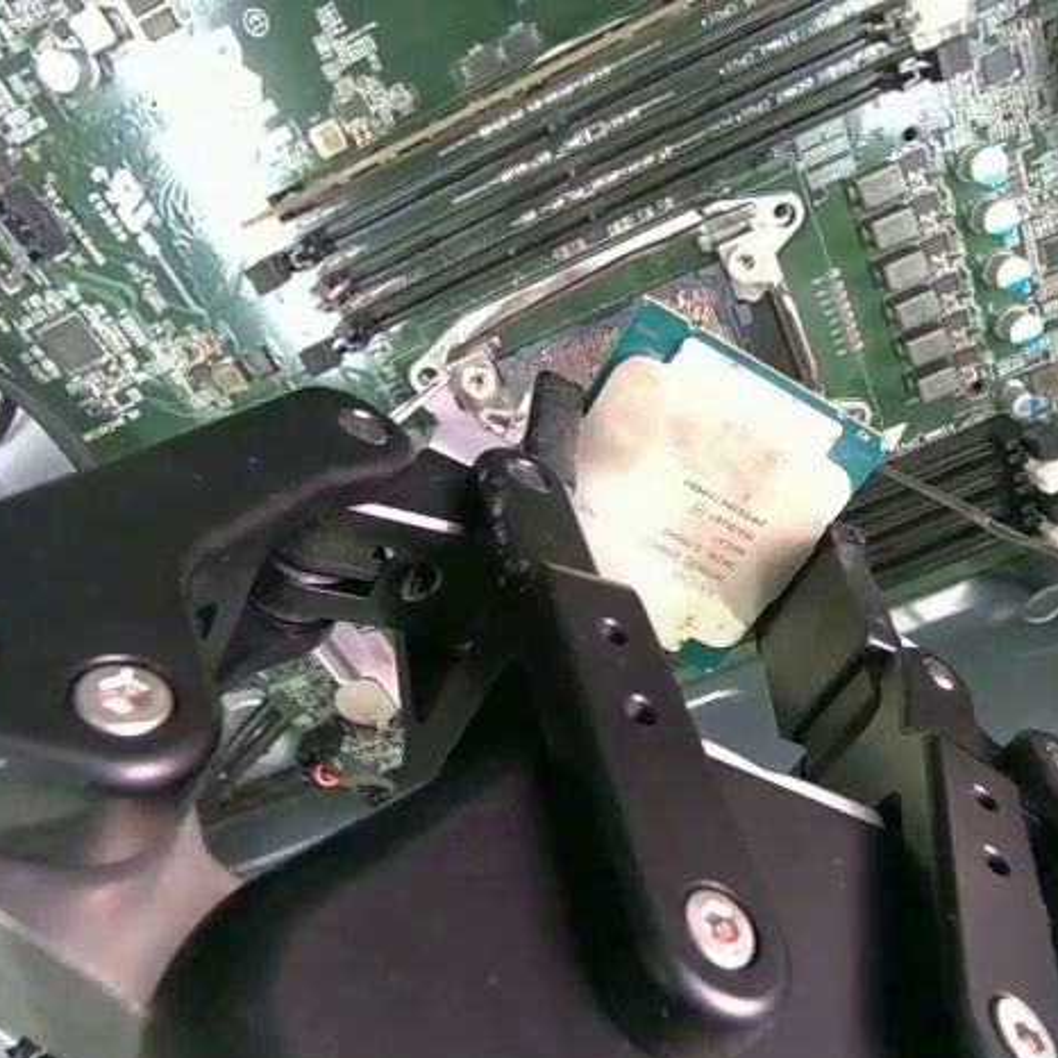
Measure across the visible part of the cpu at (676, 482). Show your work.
True size ≈ 4.2 cm
Opposite edges: (581, 425), (805, 559)
Size in pixels = √((805 − 581)² + (559 − 425)²) = 261 px
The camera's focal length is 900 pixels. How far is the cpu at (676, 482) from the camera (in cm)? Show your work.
Depth = focal length × true size / size in pixels = 900 × 4.2 / 261 = 14.5 cm
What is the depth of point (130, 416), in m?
0.228
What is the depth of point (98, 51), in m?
0.187
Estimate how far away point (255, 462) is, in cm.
8.9
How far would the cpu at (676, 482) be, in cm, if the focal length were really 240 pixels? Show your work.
Depth = focal length × true size / size in pixels = 240 × 4.2 / 261 = 3.9 cm
